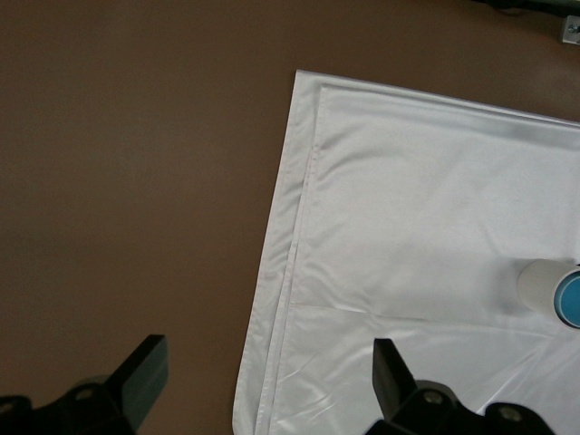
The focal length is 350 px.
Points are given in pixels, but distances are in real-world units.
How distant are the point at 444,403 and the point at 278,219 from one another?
0.477 m

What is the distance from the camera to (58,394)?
0.591 metres

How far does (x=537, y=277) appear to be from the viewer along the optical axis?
538 millimetres

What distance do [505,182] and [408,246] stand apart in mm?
186

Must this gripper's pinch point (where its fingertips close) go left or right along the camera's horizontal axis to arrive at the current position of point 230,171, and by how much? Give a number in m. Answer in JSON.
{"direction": "left", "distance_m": 0.090}

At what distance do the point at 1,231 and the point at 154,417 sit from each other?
1.316 feet

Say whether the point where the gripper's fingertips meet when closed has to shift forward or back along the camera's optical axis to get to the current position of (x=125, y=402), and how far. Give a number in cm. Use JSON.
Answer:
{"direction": "back", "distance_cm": 4.9}

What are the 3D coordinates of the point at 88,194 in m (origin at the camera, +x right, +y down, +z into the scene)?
(-0.334, -0.044, 0.570)

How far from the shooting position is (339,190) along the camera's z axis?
566 millimetres

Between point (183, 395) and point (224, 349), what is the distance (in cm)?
10.8

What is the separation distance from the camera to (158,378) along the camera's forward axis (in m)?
0.143

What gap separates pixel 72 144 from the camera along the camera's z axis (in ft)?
1.852

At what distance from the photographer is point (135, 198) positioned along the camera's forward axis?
571mm

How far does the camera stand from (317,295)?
0.577m

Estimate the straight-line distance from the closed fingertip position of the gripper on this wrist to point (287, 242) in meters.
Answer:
0.409

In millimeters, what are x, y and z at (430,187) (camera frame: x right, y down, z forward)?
(222, -55, 565)

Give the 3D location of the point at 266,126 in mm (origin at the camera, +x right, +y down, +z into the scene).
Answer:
(-42, -152, 562)

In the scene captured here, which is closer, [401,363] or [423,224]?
[401,363]

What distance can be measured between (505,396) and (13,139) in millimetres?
918

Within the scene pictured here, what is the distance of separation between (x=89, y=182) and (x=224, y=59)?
29.6 centimetres

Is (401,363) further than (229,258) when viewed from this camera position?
No

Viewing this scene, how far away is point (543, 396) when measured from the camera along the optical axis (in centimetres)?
58.7

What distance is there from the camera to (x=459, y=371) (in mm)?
585

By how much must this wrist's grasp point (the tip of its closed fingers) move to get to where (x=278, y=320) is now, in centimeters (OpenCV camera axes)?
(-1.3, 10.1, 41.5)

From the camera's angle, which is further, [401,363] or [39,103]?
[39,103]
